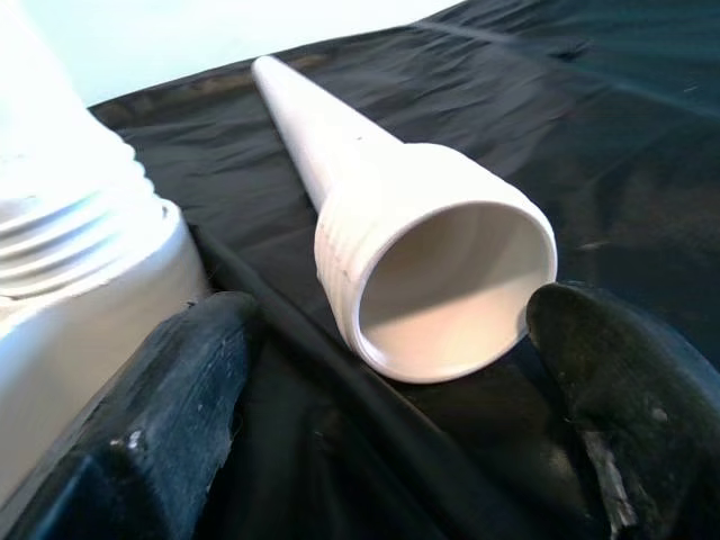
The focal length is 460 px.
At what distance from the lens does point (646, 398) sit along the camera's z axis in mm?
65

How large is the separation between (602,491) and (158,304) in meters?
0.10

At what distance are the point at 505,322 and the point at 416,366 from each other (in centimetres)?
2.3

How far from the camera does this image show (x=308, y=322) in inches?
4.72

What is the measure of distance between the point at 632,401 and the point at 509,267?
48mm

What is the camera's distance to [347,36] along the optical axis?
455mm

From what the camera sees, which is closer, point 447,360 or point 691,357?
point 691,357

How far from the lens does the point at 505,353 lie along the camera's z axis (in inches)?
4.19

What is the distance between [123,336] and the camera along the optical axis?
0.11 m

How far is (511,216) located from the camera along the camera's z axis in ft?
0.34

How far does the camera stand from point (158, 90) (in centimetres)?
40.6

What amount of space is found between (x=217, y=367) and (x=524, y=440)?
0.06m

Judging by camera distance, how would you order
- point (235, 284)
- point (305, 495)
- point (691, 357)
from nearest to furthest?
point (691, 357) < point (305, 495) < point (235, 284)

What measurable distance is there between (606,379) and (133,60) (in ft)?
1.52

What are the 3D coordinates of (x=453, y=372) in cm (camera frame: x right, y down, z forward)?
(2.1, 2.5, 10.3)

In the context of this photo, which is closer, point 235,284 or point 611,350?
point 611,350

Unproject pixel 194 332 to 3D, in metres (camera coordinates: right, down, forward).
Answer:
(-0.027, 0.011, 0.073)

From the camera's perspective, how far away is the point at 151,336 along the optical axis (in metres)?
0.07

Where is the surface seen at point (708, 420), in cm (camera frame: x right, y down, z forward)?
(4.3, 2.0, 5.6)

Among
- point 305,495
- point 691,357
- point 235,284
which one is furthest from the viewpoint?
point 235,284

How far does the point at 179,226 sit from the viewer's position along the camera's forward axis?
0.404 ft

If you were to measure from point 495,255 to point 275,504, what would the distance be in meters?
0.07
